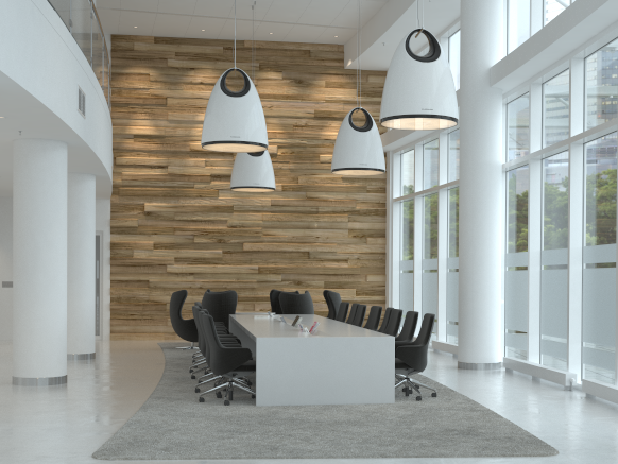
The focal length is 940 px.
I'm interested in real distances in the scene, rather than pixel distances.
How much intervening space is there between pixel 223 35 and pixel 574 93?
1083cm

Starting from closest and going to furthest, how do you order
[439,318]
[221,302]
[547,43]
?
[547,43], [221,302], [439,318]

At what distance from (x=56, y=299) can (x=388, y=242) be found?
10543mm

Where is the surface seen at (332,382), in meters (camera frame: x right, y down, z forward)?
(0.26, 1.62, 10.03)

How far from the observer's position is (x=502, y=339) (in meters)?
15.0

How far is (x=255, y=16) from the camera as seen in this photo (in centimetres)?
1957

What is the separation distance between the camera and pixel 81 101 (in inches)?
471

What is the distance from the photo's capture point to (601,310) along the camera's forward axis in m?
11.2

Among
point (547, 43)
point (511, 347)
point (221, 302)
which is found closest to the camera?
point (547, 43)

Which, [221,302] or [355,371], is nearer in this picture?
[355,371]

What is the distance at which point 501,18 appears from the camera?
14.5 metres

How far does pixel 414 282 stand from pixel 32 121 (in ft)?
34.8

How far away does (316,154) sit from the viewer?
2154 cm

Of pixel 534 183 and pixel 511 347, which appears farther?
pixel 511 347

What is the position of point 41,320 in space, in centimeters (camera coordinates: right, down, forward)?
(-335, 112, 1202)

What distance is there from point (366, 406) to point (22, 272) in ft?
16.1

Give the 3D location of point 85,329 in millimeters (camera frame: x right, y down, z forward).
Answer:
(-3706, 1634, 15850)

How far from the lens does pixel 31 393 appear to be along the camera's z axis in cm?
1119

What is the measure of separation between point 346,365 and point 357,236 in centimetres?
1157

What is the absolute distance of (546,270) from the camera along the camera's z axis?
13.2m

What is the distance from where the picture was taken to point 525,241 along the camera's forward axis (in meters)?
14.2

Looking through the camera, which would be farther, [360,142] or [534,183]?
[360,142]

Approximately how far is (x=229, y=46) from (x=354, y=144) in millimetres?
7521
